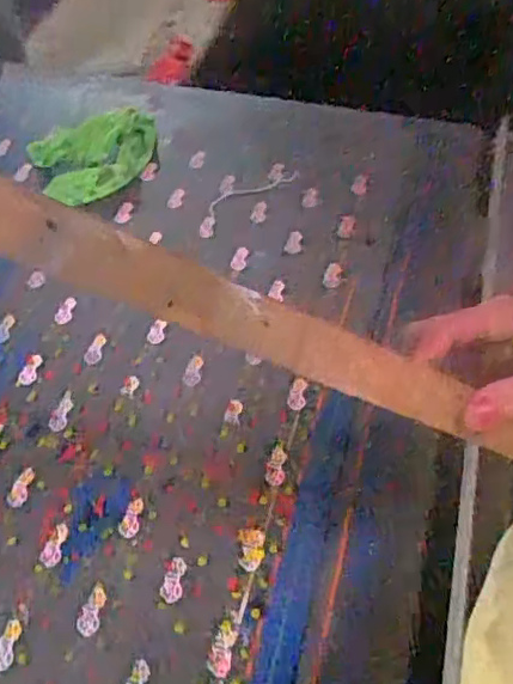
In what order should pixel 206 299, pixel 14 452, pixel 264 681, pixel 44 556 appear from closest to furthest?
1. pixel 206 299
2. pixel 264 681
3. pixel 44 556
4. pixel 14 452

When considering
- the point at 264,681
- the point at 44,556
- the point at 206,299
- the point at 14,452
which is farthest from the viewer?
the point at 14,452

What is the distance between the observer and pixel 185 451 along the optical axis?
0.600m

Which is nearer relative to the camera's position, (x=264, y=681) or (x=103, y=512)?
(x=264, y=681)

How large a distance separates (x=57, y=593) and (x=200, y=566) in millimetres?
109

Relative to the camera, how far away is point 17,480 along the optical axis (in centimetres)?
58.4

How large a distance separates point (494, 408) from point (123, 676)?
1.039ft

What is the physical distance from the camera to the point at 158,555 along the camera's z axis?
0.546 m

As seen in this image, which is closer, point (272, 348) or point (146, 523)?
point (272, 348)

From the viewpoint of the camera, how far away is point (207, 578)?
1.754ft

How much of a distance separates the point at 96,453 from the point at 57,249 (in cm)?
34.8

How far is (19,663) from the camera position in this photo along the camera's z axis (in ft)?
1.633

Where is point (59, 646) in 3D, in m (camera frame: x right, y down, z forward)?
(-0.143, 0.220, 0.503)

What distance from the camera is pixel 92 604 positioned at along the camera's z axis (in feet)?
1.714

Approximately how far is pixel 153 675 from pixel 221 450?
0.603ft

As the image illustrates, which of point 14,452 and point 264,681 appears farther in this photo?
point 14,452

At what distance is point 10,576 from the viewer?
1.761 feet

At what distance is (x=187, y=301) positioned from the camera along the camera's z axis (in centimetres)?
31.8

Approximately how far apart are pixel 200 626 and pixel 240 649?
3.5 centimetres

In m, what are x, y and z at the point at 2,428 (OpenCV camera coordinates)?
(-0.229, 0.078, 0.623)

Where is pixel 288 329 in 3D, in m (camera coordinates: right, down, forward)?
(0.016, -0.006, 0.341)

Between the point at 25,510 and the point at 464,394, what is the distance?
0.369 meters

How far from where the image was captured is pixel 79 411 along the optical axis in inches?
24.73
